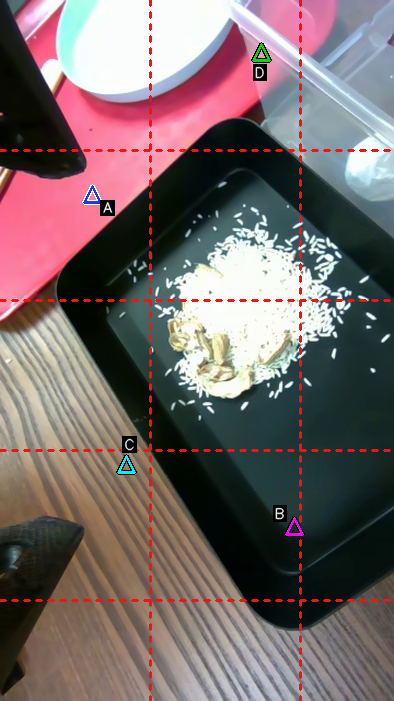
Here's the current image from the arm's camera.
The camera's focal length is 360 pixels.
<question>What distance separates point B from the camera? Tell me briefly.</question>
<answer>Roughly 0.220 metres from the viewpoint.</answer>
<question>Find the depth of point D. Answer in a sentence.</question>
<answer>It's 0.185 metres away.</answer>
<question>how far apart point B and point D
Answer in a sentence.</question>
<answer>I'd say 0.271 metres.</answer>
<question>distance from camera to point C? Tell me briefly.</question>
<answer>Approximately 0.264 metres.</answer>
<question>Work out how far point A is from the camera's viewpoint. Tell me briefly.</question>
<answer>0.320 metres, roughly.</answer>
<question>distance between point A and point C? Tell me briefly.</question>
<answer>Roughly 0.236 metres in a straight line.</answer>
